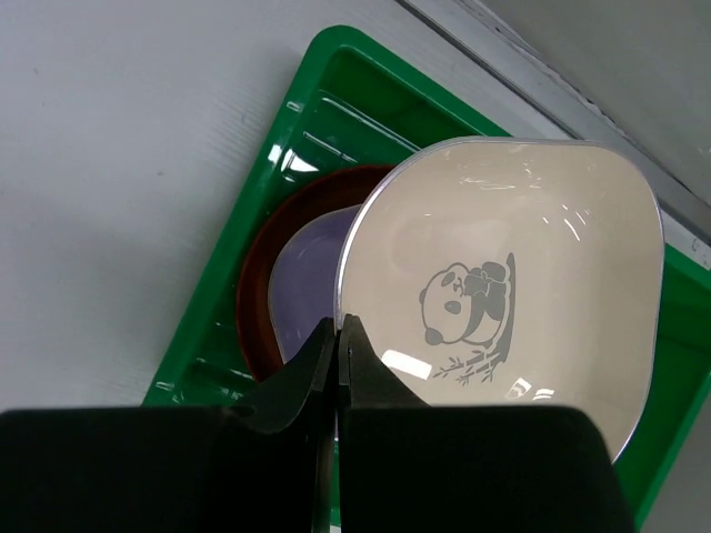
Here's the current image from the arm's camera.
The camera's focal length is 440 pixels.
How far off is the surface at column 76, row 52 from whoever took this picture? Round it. Roughly 0.23 m.
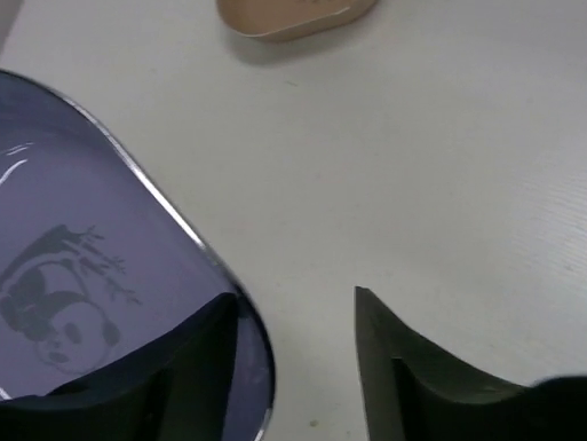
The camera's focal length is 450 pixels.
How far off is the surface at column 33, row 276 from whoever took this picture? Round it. Roughly 0.17 m.
